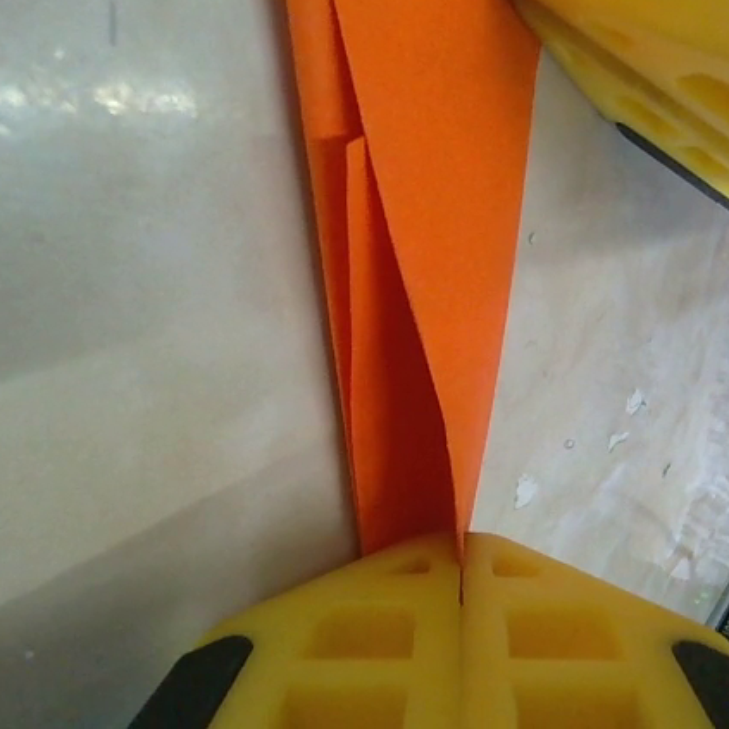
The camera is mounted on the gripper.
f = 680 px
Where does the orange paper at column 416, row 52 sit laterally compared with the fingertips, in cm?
left by 0.5 centimeters
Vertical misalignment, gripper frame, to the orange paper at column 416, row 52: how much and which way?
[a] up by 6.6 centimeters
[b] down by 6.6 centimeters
a
